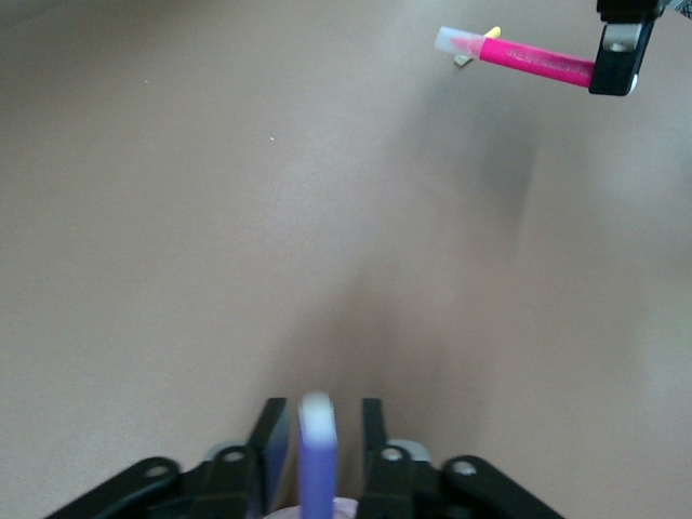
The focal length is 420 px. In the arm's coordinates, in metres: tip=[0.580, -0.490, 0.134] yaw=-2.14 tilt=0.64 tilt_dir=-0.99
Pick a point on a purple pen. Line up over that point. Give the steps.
Purple pen: at (316, 411)
Spot straight below the gripper: (276, 450)
Error right in the picture ≈ -0.009 m, ignoring height (the point only appears right of the landing spot because of the viewpoint)
Error up in the picture ≈ 0.000 m
Picture right, in the arm's axes = (cos(yaw), sin(yaw)) = (cos(-2.14), sin(-2.14)) = (-0.539, -0.842)
Picture up, in the arm's axes = (-sin(yaw), cos(yaw)) = (0.842, -0.539)
Move = error right * picture right + error up * picture up = -0.009 * (-0.539, -0.842) + 0.000 * (0.842, -0.539) = (0.005, 0.008) m
Goal = tip + move = (0.580, -0.490) + (0.005, 0.008) = (0.585, -0.482) m
Distance to move = sqrt(0.005^2 + 0.008^2) = 0.009 m
Lined up to begin with (within 0.02 m)? 0.009 < 0.02, so yes
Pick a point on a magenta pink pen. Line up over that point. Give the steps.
Magenta pink pen: at (560, 67)
Spot straight below the gripper: (276, 450)
Error right in the picture ≈ 0.181 m
Error up in the picture ≈ 0.258 m
Picture right, in the arm's axes = (cos(yaw), sin(yaw)) = (cos(-2.14), sin(-2.14)) = (-0.539, -0.842)
Picture up, in the arm's axes = (-sin(yaw), cos(yaw)) = (0.842, -0.539)
Move = error right * picture right + error up * picture up = 0.181 * (-0.539, -0.842) + 0.258 * (0.842, -0.539) = (0.120, -0.291) m
Goal = tip + move = (0.580, -0.490) + (0.120, -0.291) = (0.700, -0.781) m
Distance to move = sqrt(0.120^2 + (-0.291)^2) = 0.315 m
Lined up to begin with (within 0.02 m)? 0.315 >= 0.02, so no
